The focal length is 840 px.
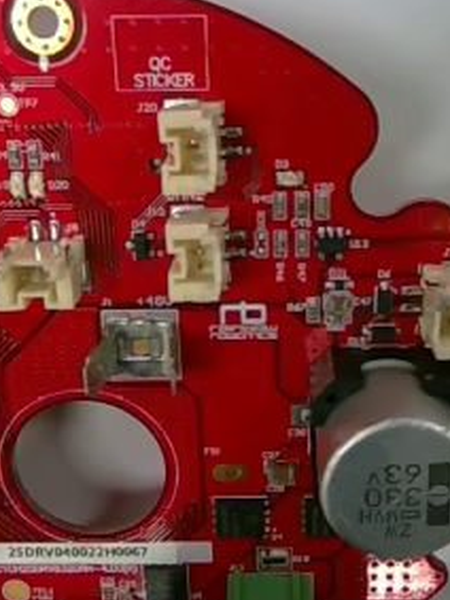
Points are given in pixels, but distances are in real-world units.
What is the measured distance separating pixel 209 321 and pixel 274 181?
0.058 ft

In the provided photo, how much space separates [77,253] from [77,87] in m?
0.017

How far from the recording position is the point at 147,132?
88 millimetres

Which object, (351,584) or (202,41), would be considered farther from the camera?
(351,584)

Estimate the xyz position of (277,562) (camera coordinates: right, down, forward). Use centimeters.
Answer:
(0.7, 3.4, 10.6)

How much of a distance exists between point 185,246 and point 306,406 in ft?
0.084

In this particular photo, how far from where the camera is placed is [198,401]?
9.9cm

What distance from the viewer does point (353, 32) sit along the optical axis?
9.9 centimetres

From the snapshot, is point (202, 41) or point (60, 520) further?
point (60, 520)

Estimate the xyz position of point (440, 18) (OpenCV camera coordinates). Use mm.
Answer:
(26, -34, 99)

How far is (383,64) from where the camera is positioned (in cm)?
10.0

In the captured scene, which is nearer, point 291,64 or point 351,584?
point 291,64

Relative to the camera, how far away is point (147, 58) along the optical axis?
8.6 centimetres

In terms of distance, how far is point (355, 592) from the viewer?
10.8 centimetres

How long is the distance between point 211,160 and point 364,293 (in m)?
0.024

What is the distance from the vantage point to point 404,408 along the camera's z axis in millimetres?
87

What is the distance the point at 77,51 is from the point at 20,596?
6.7cm

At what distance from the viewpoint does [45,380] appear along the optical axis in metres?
0.097

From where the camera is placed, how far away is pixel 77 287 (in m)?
0.090

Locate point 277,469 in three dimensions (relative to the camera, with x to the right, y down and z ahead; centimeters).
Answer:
(0.6, 2.1, 10.2)

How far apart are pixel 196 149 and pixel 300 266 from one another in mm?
18
